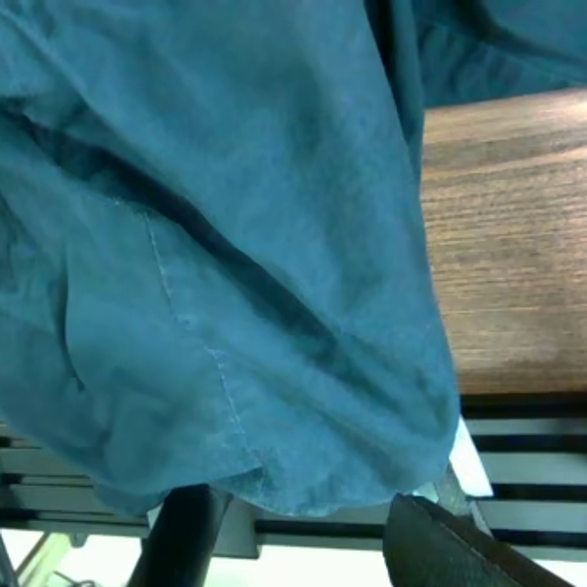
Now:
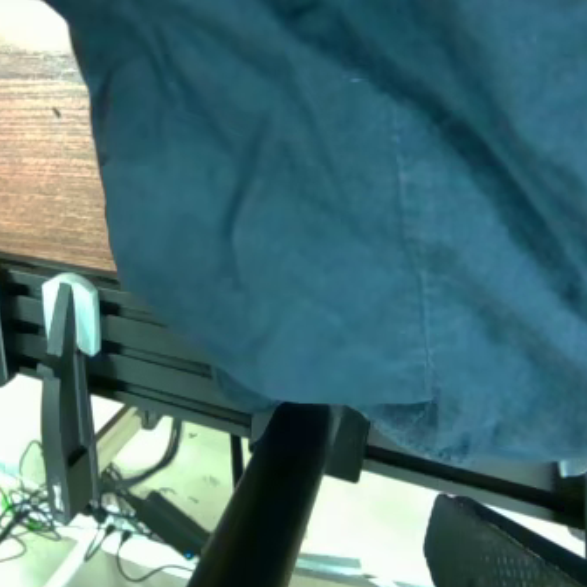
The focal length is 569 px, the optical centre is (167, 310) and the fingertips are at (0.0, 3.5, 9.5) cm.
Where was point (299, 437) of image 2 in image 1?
[185, 525]
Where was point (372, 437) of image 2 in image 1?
[255, 511]
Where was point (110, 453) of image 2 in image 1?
[39, 583]
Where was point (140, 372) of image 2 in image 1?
[42, 497]
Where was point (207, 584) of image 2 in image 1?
out of view
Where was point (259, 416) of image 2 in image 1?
[151, 514]
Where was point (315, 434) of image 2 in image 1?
[199, 519]
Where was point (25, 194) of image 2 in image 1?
out of view
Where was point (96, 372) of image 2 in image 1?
[3, 506]
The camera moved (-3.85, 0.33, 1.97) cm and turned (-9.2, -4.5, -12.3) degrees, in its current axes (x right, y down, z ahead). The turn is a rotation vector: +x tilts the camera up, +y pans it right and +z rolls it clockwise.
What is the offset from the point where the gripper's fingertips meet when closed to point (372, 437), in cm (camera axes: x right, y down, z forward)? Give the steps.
In image 1: (255, 511)
Lens distortion: small
Without the rotation = (255, 511) rotated by (9.2, 4.5, 12.3) degrees = (262, 433)
Disparity in x = 262 - 372 = -110 px
Pixels from centre = 262 - 167 = 95 px
Depth = (focal length × move right - pixels from centre × move ahead) / disparity = (569 × (-3.85) - 95 × 1.97) / (-110) = (-2190.65 - 187.15) / (-110) = -2377.8 / (-110) = 21.6 cm
Right of the camera = (x - centre x) × depth / focal length = (372 - 167) × 21.6 / 569 = 7.8 cm
Down from the camera = (y - centre y) × depth / focal length = (437 - 310) × 21.6 / 569 = 4.8 cm
Offset = (right, down, depth) - fingertips = (7.8, 4.8, 21.6) - (0.0, 3.5, 9.5) = (7.8, 1.3, 12.1) cm
Between the fingers? no
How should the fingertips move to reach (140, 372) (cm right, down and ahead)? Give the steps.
In image 1: (42, 497)
Lens distortion: small
Without the rotation = (42, 497) rotated by (9.2, 4.5, 12.3) degrees = (66, 374)
Disparity in x = 66 - 140 = -74 px
Pixels from centre = 66 - 167 = -101 px
Depth = (focal length × move right - pixels from centre × move ahead) / disparity = (569 × (-3.85) - (-101) × 1.97) / (-74) = (-2190.65 - (-198.97)) / (-74) = -1991.68 / (-74) = 26.9 cm
Right of the camera = (x - centre x) × depth / focal length = (140 - 167) × 26.9 / 569 = -1.3 cm
Down from the camera = (y - centre y) × depth / focal length = (372 - 310) × 26.9 / 569 = 2.9 cm
Offset = (right, down, depth) - fingertips = (-1.3, 2.9, 26.9) - (0.0, 3.5, 9.5) = (-1.3, -0.6, 17.4) cm
Between the fingers? no
